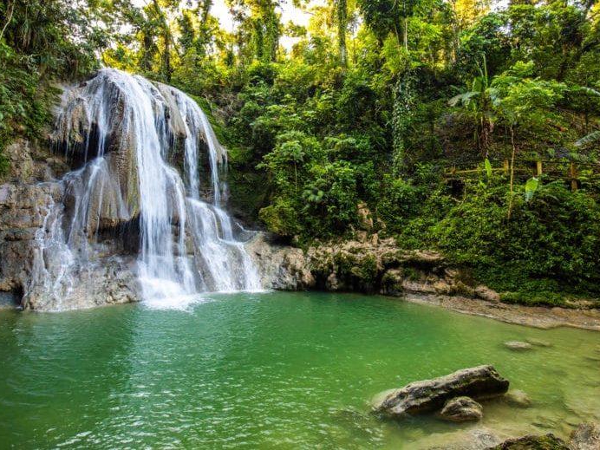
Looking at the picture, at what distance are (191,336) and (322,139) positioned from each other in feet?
43.4

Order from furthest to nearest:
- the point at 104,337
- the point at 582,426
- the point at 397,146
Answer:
the point at 397,146, the point at 104,337, the point at 582,426

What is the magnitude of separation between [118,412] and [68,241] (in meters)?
8.92

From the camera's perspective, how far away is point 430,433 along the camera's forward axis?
3963mm

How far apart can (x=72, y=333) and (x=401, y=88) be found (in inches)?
603

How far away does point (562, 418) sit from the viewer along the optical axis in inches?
164

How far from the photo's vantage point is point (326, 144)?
676 inches

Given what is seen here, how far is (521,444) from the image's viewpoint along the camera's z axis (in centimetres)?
328

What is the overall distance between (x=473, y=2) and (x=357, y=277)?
76.3 ft

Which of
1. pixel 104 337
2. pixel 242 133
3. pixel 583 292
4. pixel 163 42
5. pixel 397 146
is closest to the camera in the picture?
pixel 104 337

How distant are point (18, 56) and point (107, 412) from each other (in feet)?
44.9

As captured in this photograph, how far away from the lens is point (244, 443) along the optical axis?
3886 mm

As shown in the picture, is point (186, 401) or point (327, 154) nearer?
point (186, 401)

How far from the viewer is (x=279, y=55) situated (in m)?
30.4

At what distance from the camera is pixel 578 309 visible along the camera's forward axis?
895 centimetres

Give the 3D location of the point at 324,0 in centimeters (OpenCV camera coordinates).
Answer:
(201, -1809, 2741)

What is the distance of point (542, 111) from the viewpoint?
13256mm

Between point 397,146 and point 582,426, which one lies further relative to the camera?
point 397,146

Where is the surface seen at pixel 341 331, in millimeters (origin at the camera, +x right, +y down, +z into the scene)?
(995, 2555, 8158)

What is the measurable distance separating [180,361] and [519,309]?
901 cm

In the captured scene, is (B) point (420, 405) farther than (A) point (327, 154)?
No

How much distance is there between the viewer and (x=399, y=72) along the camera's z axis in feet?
51.1

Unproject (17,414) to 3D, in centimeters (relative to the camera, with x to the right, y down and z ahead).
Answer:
(-360, 241, 449)
